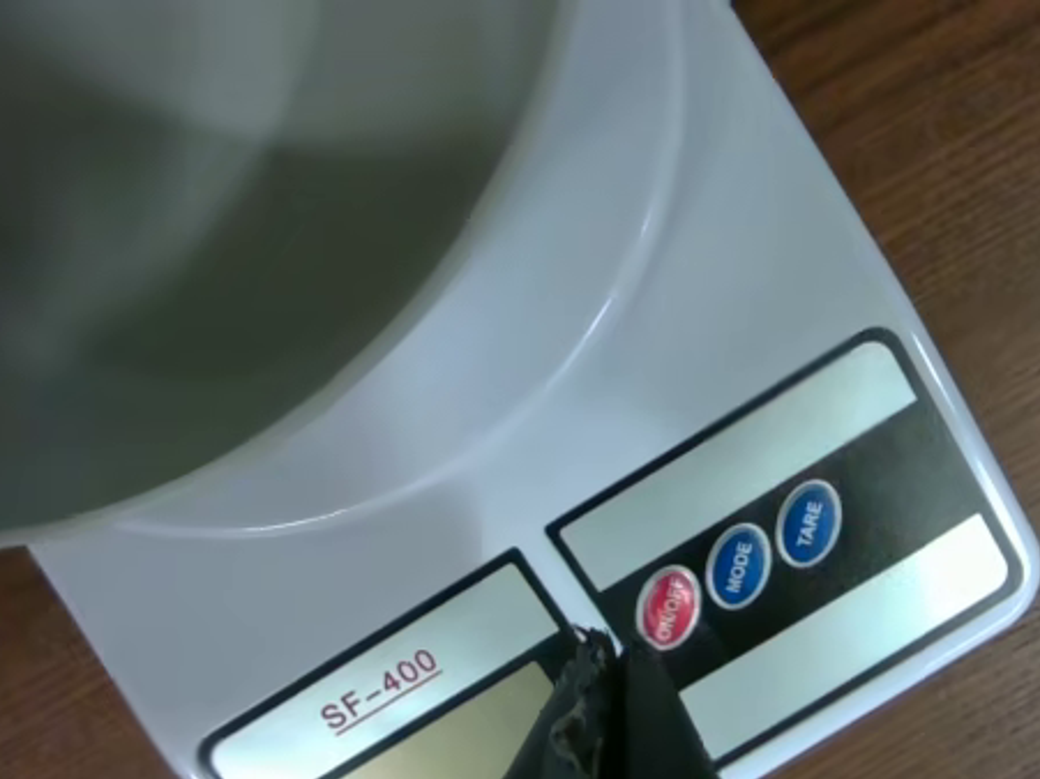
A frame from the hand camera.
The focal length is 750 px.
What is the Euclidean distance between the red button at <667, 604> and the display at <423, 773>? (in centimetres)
5.4 cm

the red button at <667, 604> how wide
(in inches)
0.4 in

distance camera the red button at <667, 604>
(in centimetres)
13.2 cm

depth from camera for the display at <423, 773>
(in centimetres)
13.3 cm

